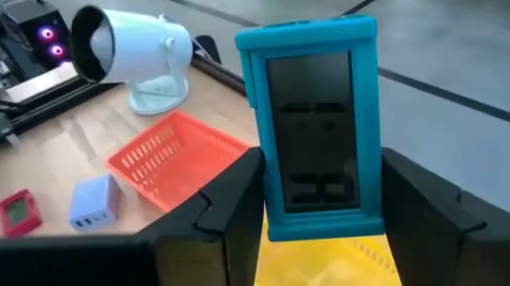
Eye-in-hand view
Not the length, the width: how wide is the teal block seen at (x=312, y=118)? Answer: 3.2 cm
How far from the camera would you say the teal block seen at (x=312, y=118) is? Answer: 9.2 cm
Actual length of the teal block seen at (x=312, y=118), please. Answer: 6.0 cm
